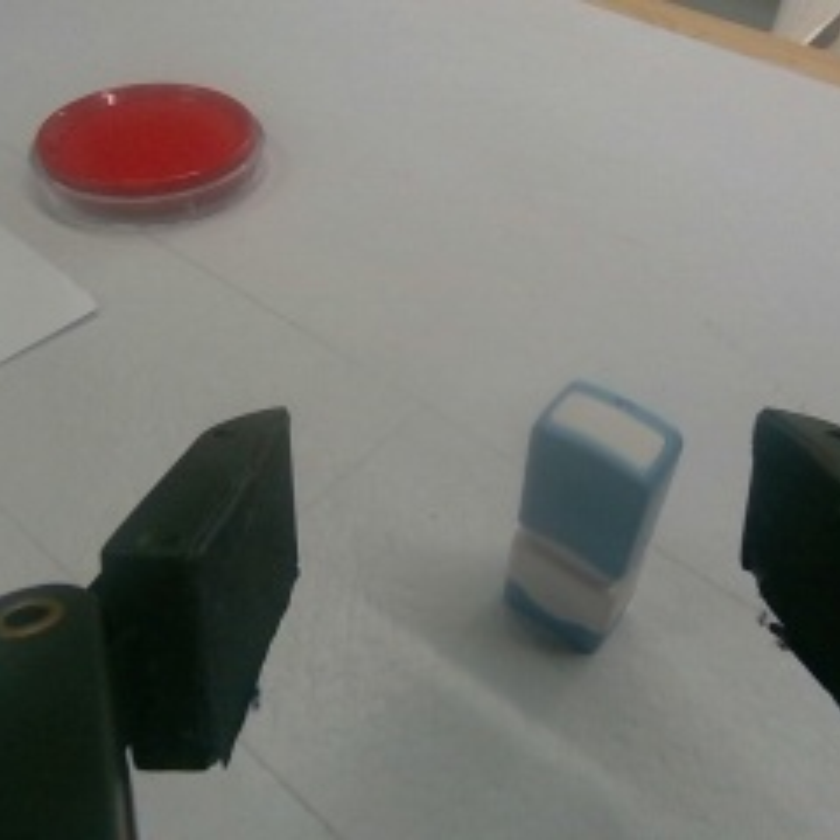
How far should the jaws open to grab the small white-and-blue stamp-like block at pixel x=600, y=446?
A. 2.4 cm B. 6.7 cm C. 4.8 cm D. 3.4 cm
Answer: A. 2.4 cm
